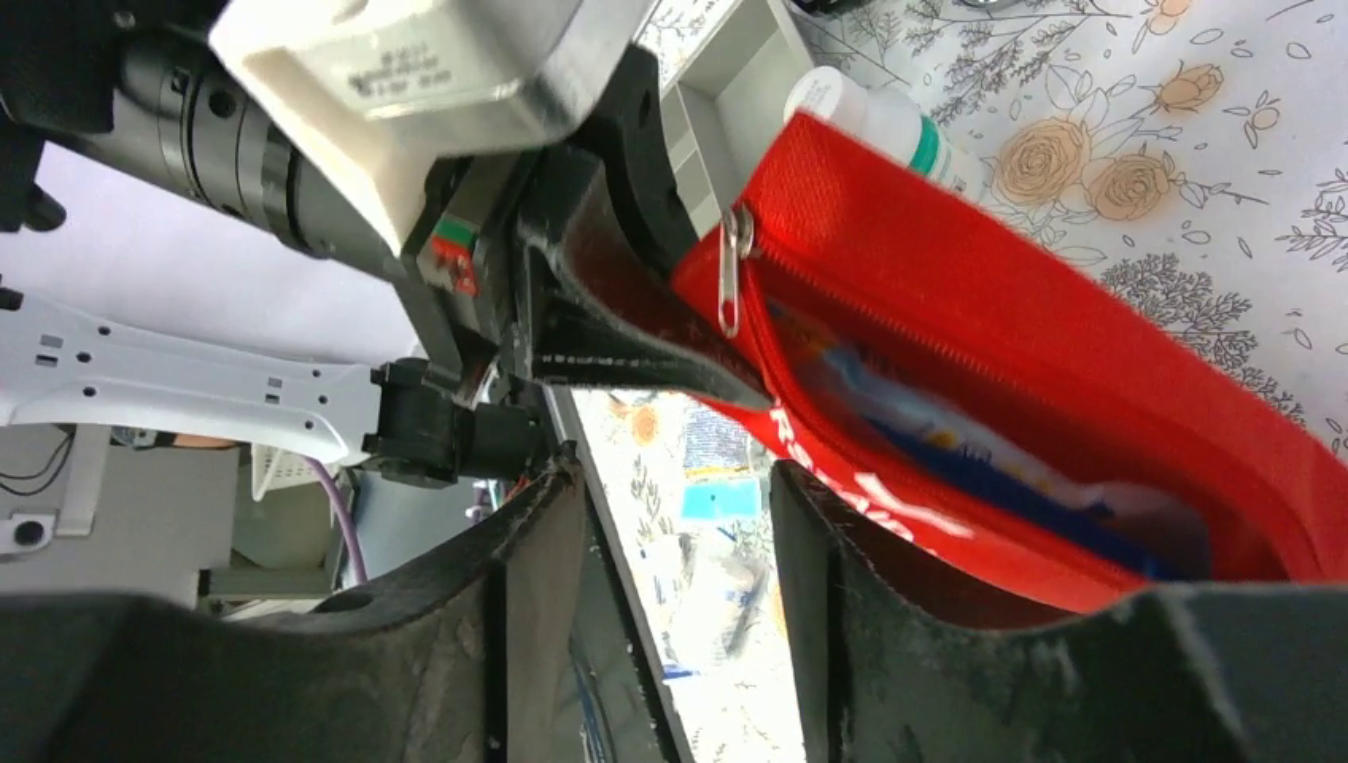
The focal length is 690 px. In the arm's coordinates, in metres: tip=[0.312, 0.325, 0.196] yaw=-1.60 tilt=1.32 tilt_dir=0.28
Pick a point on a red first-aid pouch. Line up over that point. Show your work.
Red first-aid pouch: at (878, 253)
Where the gripper would land: (1050, 530)
Gap right in the picture ≈ 0.042 m (as if seen from straight overhead; perspective puts the point's pixel left of the landing spot)
Gap up in the picture ≈ 0.043 m
Picture right, in the arm's axes = (cos(yaw), sin(yaw)) = (cos(-1.60), sin(-1.60)) = (-0.029, -1.000)
Picture up, in the arm's axes = (-sin(yaw), cos(yaw)) = (1.000, -0.029)
Move = gap right * picture right + gap up * picture up = 0.042 * (-0.029, -1.000) + 0.043 * (1.000, -0.029) = (0.042, -0.043) m
Goal = tip + move = (0.312, 0.325) + (0.042, -0.043) = (0.354, 0.282) m
Length of the move = sqrt(0.042^2 + (-0.043)^2) = 0.060 m
Lined up before the move (within 0.02 m)? 0.060 >= 0.02, so no
